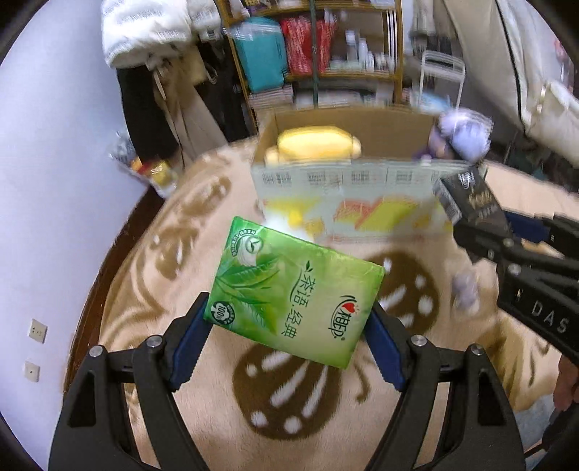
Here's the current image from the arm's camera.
What is the depth value of the patterned blanket at (152, 275)?
a: 72 cm
b: 29 cm
c: 46 cm
Answer:
b
Check which of the green tissue pack at (293, 290) and the point at (199, 68) is farther from the camera.
a: the point at (199, 68)
b: the green tissue pack at (293, 290)
Answer:
a
Could you figure out which of the point at (188, 332) and the point at (269, 109) is farther away?
a: the point at (188, 332)
b: the point at (269, 109)
Answer:
b
Tell me how far into the scene the point at (388, 197) sits, measured from the camera.
a: 20 cm
b: 10 cm
Answer:
a
What is the Euclidean distance between the green tissue pack at (293, 290) and the patterned blanket at (152, 275)?
a: 29 cm
b: 17 cm
c: 83 cm
d: 49 cm
Answer:
a
